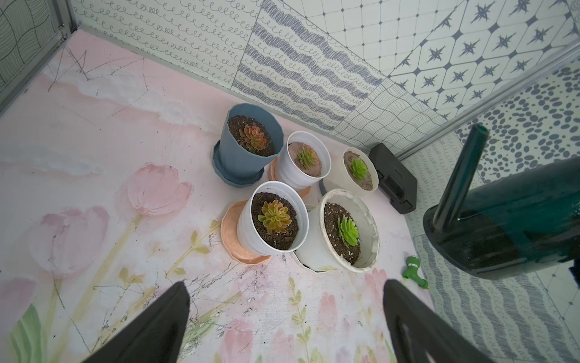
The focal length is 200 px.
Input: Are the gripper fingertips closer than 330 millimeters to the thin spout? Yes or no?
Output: Yes.
